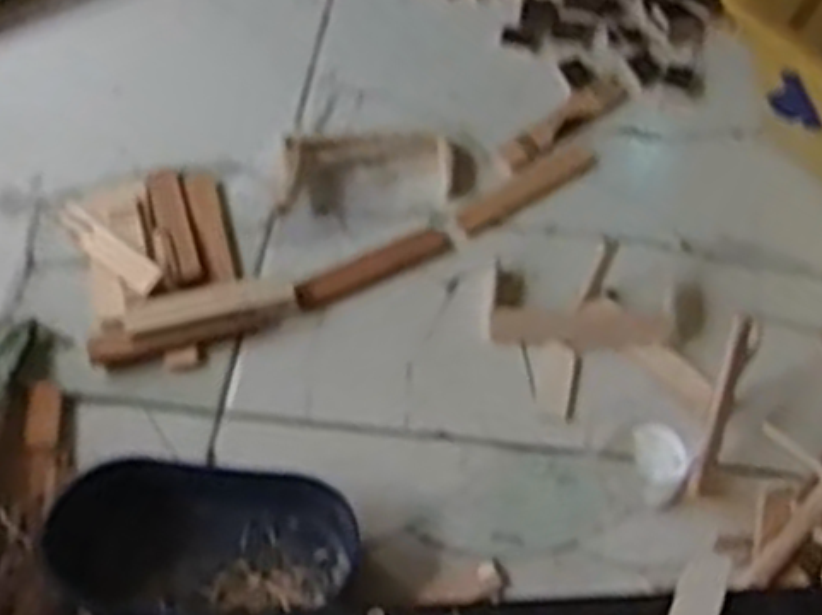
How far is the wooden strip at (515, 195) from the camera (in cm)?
79.0
